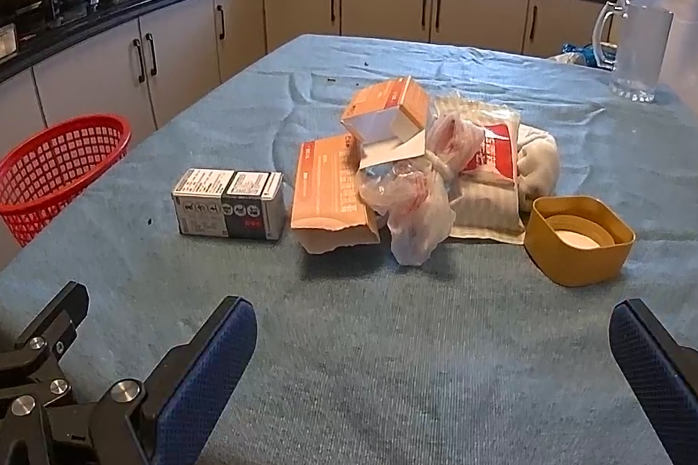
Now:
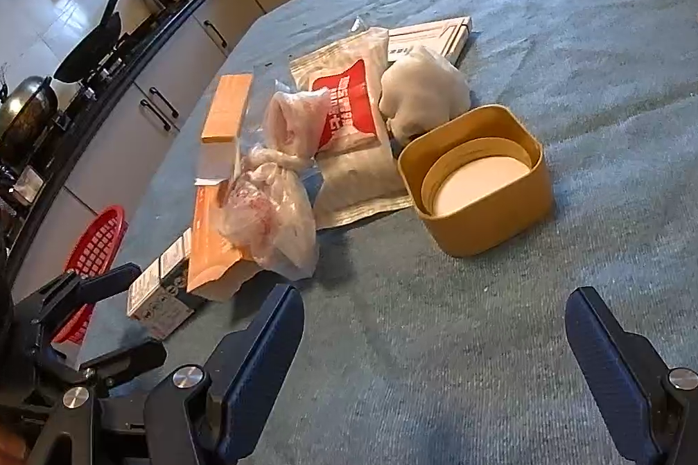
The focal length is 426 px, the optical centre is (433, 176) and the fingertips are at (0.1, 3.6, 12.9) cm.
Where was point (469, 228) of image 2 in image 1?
[578, 266]
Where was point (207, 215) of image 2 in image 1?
[319, 172]
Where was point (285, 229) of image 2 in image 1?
[440, 211]
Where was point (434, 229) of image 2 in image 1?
[543, 262]
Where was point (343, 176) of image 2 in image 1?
[477, 199]
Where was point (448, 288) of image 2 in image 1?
[554, 303]
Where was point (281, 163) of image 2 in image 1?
[435, 164]
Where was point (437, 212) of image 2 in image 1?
[570, 245]
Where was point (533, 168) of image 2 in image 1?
[623, 244]
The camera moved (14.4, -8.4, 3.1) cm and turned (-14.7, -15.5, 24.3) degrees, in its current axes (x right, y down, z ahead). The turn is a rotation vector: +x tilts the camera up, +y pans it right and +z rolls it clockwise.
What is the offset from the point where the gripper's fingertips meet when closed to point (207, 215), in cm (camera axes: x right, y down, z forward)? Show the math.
Match in image 1: (319, 172)
Lens distortion: too large to triangulate
Depth ≈ 25.1 cm
Right of the camera ≈ -14.9 cm
Down from the camera ≈ 2.6 cm
From the fingertips = (right, down, depth) − fingertips = (-14.9, 2.6, 25.1) − (0.1, 3.6, 12.9) = (-15.0, -1.0, 12.2) cm
Between the fingers? no
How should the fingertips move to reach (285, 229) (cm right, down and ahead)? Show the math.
Match in image 1: (440, 211)
Lens distortion: small
With the camera's turn undone = (440, 211) rotated by (14.7, 15.5, -24.3) degrees = (548, 71)
Disparity in x = 548 − 285 = 263 px
Pixels from centre = 548 − 433 = 115 px
Depth = (focal length × move right − pixels from centre × move ahead) / disparity = (426 × 14.4 − 115 × 3.1) / 263 = (6134.4 − 356.5) / 263 = 5777.9 / 263 = 22.0 cm
Right of the camera ≈ -8.0 cm
Down from the camera ≈ 2.8 cm
From the fingertips = (right, down, depth) − fingertips = (-8.0, 2.8, 22.0) − (0.1, 3.6, 12.9) = (-8.1, -0.8, 9.1) cm
Between the fingers? no
